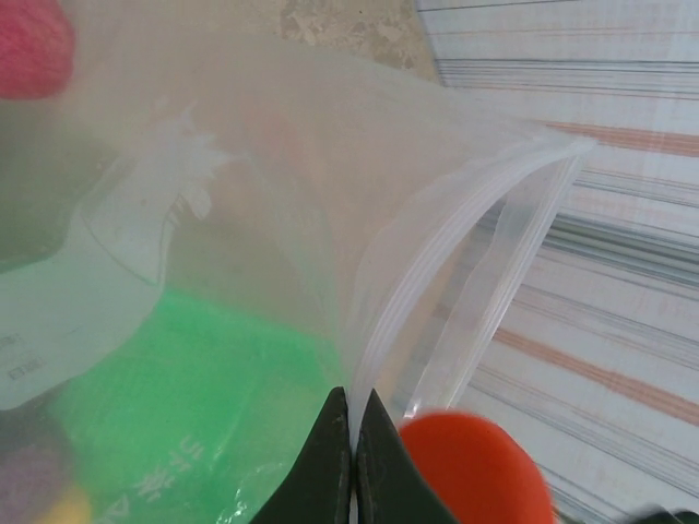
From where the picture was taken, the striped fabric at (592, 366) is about 784 mm away.
